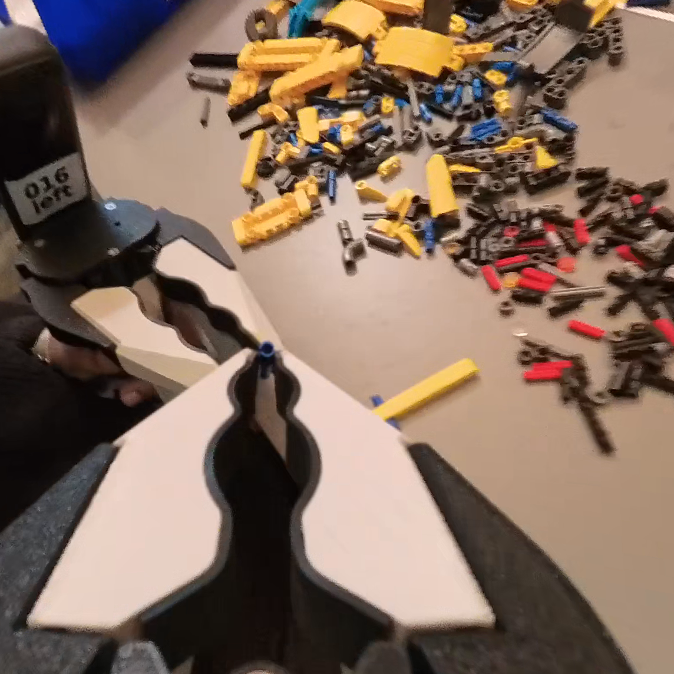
**Question:** Along the optical axis, what's the offset from pixel <303, 528> to pixel <73, 228>? [cm] No need to be exact. Just the number.
**Answer:** 17

**Question:** what is distance of the yellow beam at <426, 389> to the camera
[cm] No need to be exact. Just the number.
**Answer:** 26

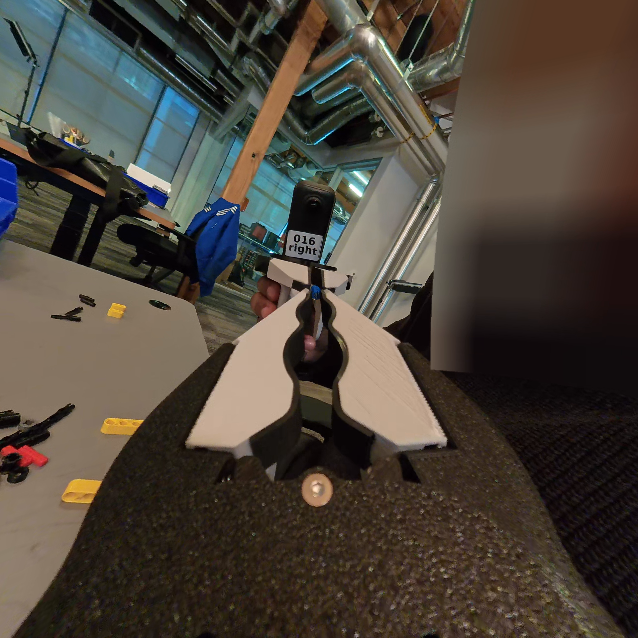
**Question:** Along the optical axis, what's the offset from pixel <8, 517> to pixel <263, 132>? [cm] No need to be exact. Just the number.
**Answer:** 234

**Question:** what is distance of the grey table at <86, 362> to the camera
[cm] No need to be exact. Just the number.
**Answer:** 24

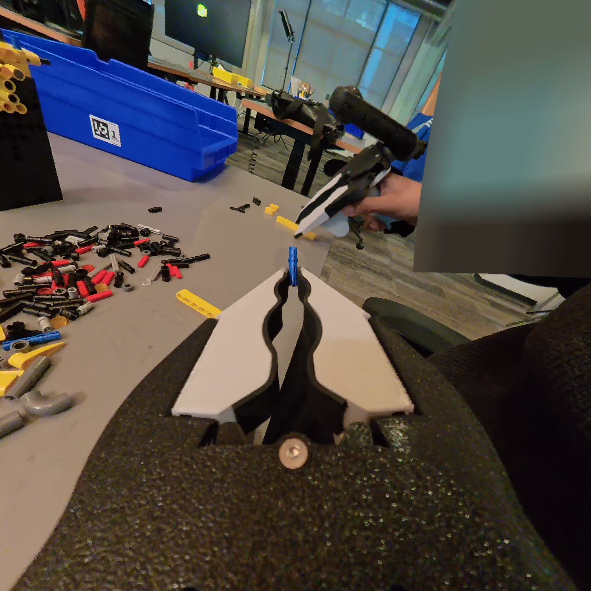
**Question:** Along the optical axis, what's the offset from the grey table at <204, 243> to the blue bin at <137, 118>? [cm] No need to be exact. Just the number.
**Answer:** 6

**Question:** what is distance of the small blue pin at <292, 260> to the camera
[cm] No need to be exact. Just the number.
**Answer:** 15

